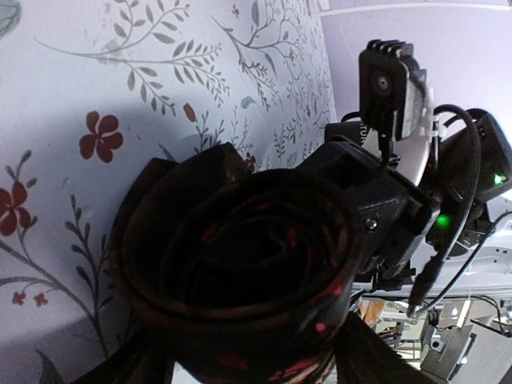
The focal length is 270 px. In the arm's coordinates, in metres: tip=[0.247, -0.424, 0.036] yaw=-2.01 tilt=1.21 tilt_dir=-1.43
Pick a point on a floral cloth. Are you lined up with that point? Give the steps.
Floral cloth: pixel (114, 84)
Where the gripper would land if lowered vertically: (184, 311)
Gap right in the picture ~ -0.041 m
Gap up in the picture ~ 0.085 m
Picture right, in the arm's axes = (cos(yaw), sin(yaw)) = (cos(-2.01), sin(-2.01)) = (-0.425, -0.905)
Picture up, in the arm's axes = (-sin(yaw), cos(yaw)) = (0.905, -0.425)
Move = gap right * picture right + gap up * picture up = -0.041 * (-0.425, -0.905) + 0.085 * (0.905, -0.425) = (0.094, 0.001) m
New position = tip + move = (0.247, -0.424) + (0.094, 0.001) = (0.341, -0.423) m
Length of the move = sqrt(0.094**2 + 0.001**2) = 0.094 m
Lined up (within 0.02 m)? 0.094 >= 0.02, so no
